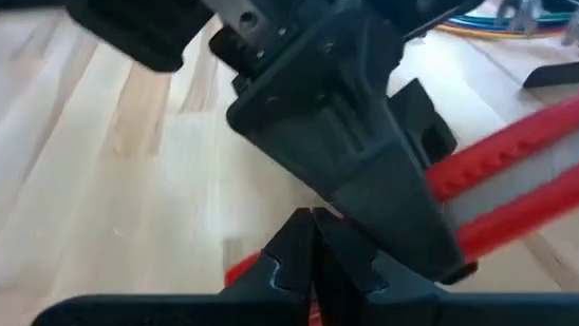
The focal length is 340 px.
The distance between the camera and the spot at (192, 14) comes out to 107 millimetres.
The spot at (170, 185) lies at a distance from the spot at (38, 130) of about 136 millimetres.
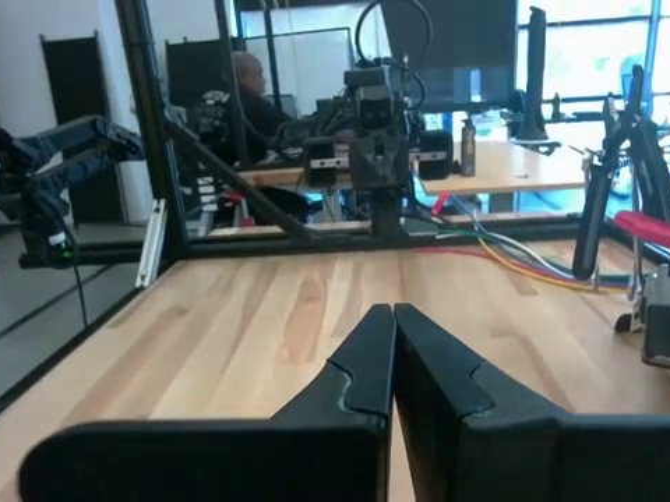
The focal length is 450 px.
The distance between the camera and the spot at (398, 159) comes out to 546 millimetres.
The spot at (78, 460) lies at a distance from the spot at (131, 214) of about 4659 millimetres.
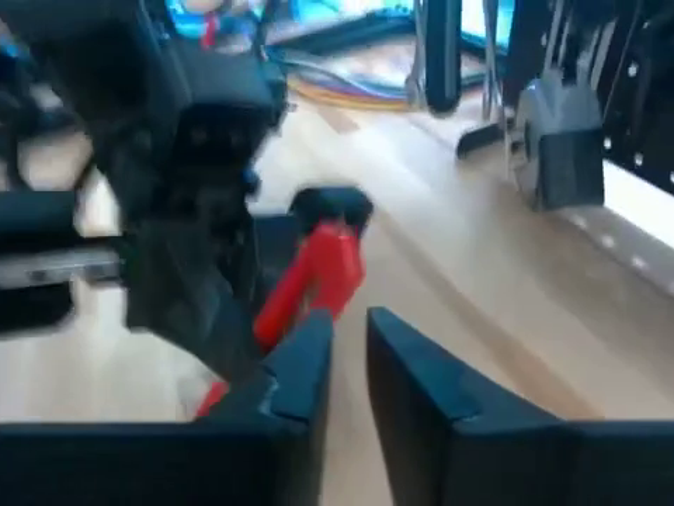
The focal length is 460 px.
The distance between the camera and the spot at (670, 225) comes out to 308 millimetres.
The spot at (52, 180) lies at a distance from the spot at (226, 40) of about 319 millimetres.
